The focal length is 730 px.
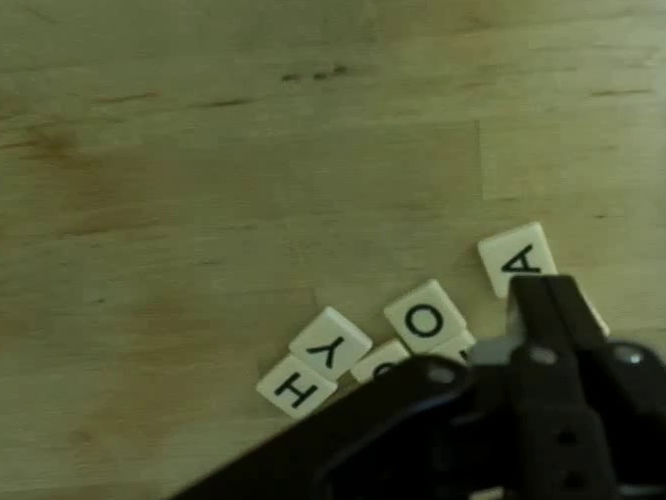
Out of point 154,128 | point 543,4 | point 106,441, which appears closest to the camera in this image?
point 543,4

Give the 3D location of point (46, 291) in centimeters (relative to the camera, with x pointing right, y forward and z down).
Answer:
(-8.4, 22.6, 1.2)

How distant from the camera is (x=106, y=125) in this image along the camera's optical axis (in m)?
0.20

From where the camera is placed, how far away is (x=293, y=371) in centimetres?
22.5

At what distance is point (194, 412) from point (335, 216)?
0.275ft

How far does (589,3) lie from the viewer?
0.576 ft

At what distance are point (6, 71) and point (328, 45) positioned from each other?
0.08 metres

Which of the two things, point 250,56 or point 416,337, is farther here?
point 416,337

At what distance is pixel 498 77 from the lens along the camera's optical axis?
0.608 ft

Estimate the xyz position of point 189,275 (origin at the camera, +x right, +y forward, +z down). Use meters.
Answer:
(-0.041, 0.219, 0.007)

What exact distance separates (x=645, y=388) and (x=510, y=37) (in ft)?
0.34

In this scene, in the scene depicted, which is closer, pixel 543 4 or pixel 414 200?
pixel 543 4

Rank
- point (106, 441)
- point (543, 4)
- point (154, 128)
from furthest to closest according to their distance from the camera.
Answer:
point (106, 441) > point (154, 128) > point (543, 4)

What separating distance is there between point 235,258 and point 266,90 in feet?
0.17

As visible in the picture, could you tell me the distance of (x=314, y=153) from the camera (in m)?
0.20

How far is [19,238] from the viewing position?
0.22 metres

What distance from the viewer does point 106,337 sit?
0.23 metres

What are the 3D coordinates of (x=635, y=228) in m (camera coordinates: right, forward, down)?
(0.085, 0.199, -0.006)

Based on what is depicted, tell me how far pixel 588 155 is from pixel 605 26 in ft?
0.11

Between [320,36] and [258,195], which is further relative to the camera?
[258,195]

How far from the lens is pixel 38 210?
0.21m

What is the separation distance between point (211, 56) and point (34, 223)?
72mm

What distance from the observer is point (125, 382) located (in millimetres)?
238
